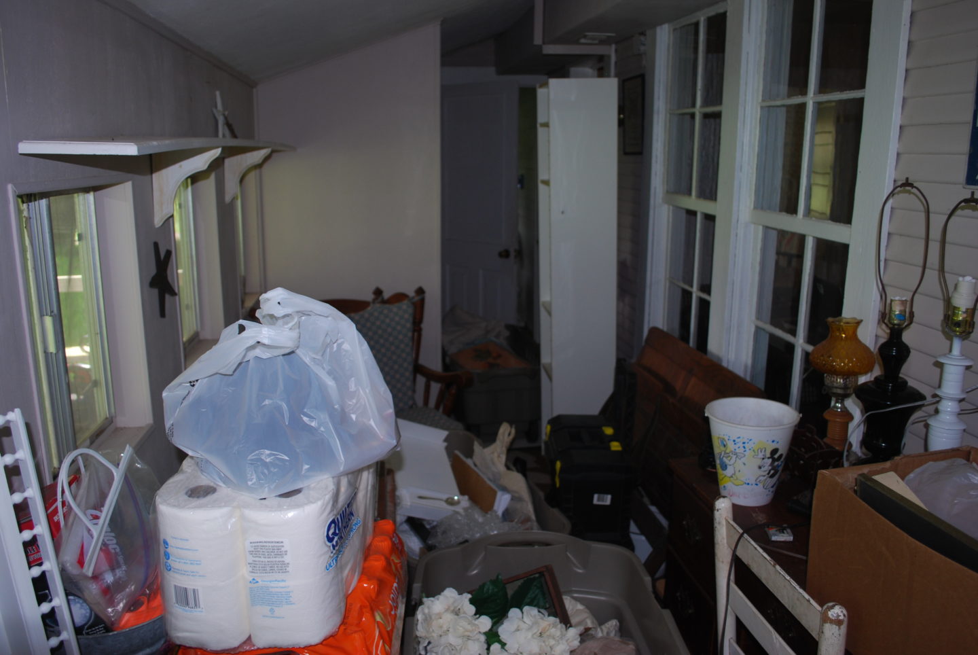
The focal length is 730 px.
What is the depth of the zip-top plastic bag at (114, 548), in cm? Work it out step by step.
Opposite edges: (113, 456), (113, 629)
Physical span ≈ 29.5 cm
Span in pixels = 629 - 456 = 173 px
Depth = focal length * physical span / span in pixels = 730 * 29.5 / 173 = 124.5 cm
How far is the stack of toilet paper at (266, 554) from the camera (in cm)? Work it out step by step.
Opposite edges: (156, 521), (374, 521)
Physical span ≈ 33.6 cm
Span in pixels = 374 - 156 = 218 px
Depth = focal length * physical span / span in pixels = 730 * 33.6 / 218 = 112.5 cm
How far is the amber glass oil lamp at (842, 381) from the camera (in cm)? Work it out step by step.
Opposite edges: (838, 317), (843, 450)
Physical span ≈ 30.4 cm
Span in pixels = sqrt((843 - 838)^2 + (450 - 317)^2) = 133 px
Depth = focal length * physical span / span in pixels = 730 * 30.4 / 133 = 166.9 cm
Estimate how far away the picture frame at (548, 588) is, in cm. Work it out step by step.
Opposite edges: (547, 565), (566, 624)
Physical span ≈ 14.9 cm
Span in pixels = sqrt((566 - 547)^2 + (624 - 565)^2) = 62 px
Depth = focal length * physical span / span in pixels = 730 * 14.9 / 62 = 175.4 cm
